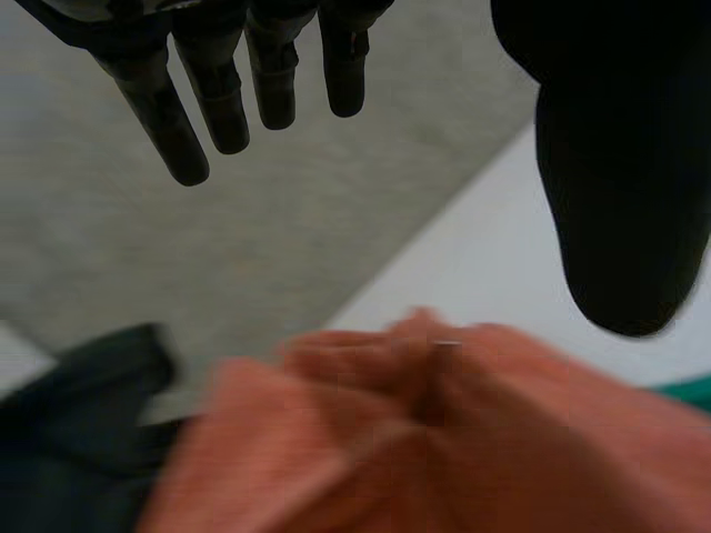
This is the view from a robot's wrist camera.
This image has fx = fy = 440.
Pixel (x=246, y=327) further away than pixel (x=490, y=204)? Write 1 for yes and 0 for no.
1
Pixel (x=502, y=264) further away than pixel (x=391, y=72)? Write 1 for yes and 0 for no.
0
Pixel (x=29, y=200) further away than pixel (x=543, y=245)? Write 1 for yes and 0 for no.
1
